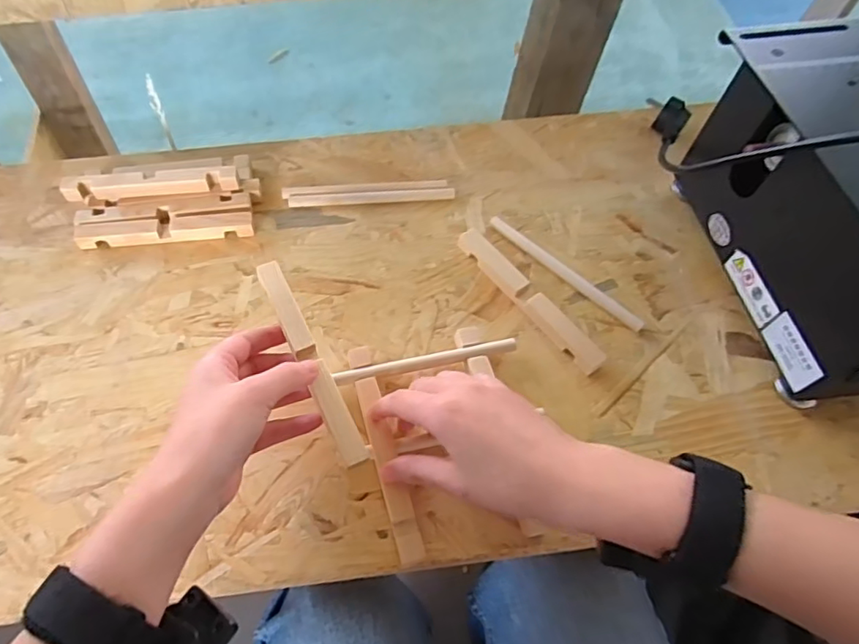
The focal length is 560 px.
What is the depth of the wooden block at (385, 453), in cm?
38.0
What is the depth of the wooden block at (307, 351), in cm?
36.3
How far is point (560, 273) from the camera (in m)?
0.456
